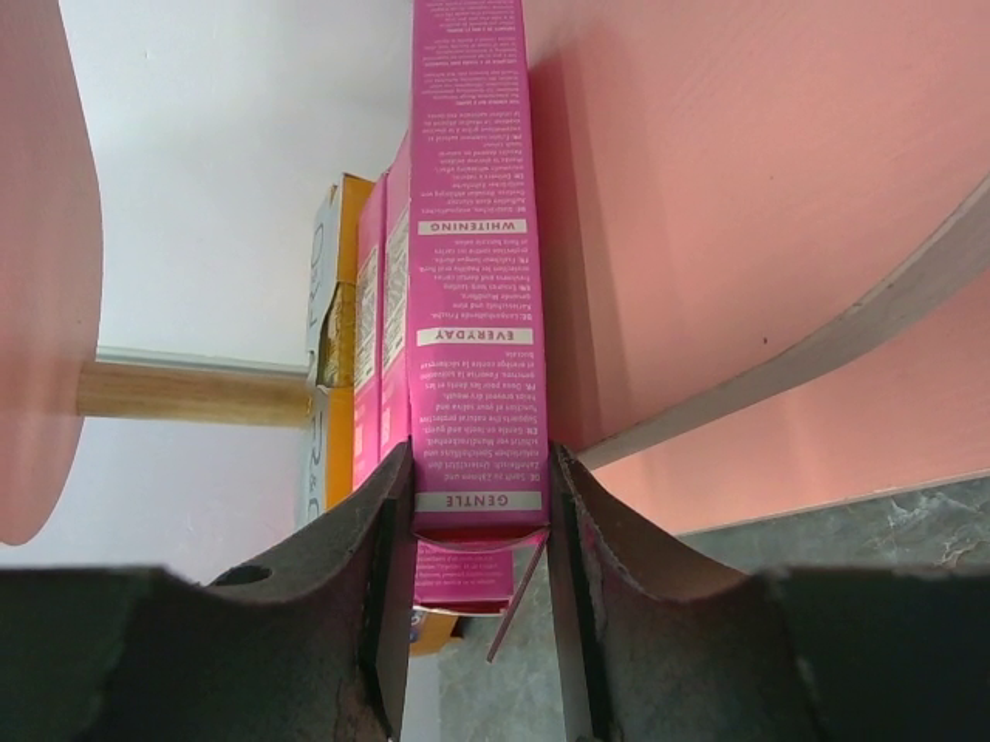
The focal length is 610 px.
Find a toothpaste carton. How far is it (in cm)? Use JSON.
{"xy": [373, 217], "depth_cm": 24.6}
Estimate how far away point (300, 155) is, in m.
0.477
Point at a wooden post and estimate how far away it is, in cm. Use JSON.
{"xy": [115, 390], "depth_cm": 30.7}
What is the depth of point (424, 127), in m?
0.157
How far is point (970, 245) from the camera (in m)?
0.080
